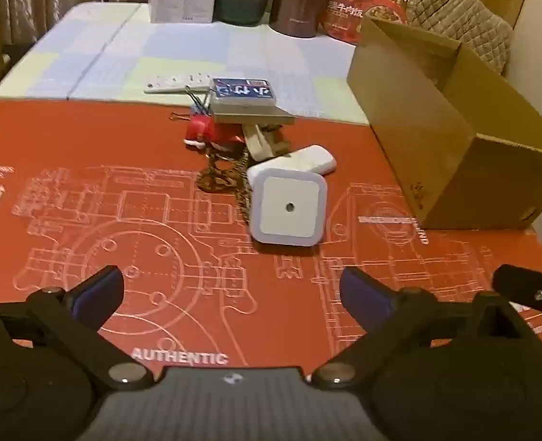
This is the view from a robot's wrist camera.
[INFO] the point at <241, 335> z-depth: 26 cm
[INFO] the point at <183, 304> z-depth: 27 cm
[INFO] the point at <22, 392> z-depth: 5 cm
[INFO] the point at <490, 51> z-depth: 81 cm
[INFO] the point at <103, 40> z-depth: 54 cm
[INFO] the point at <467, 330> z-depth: 8 cm
